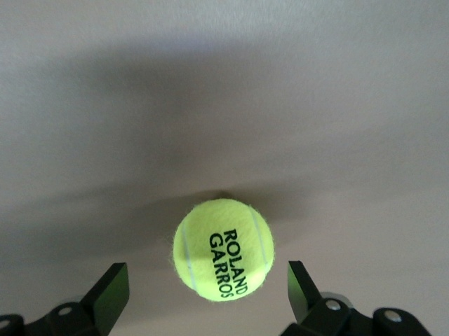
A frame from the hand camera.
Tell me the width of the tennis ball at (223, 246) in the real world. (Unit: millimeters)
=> The span of the tennis ball at (223, 246) from edge to edge is 66 millimeters.
